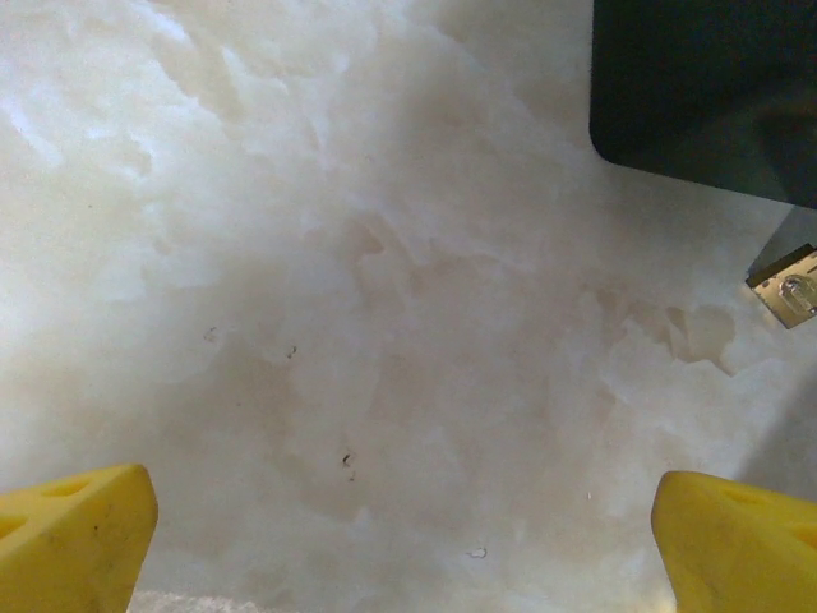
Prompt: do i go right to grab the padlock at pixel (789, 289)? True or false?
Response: True.

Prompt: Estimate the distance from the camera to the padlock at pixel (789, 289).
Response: Its depth is about 20.3 cm.

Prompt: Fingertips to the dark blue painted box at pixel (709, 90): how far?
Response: The gap is 14.2 cm.

